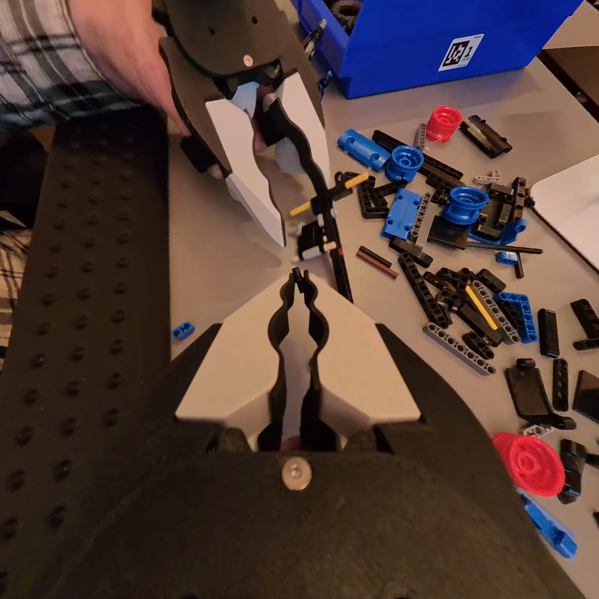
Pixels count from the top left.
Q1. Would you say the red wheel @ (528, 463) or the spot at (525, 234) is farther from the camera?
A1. the spot at (525, 234)

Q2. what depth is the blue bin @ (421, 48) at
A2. approximately 271 millimeters

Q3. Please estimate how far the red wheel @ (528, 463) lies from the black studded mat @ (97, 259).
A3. approximately 324 millimeters

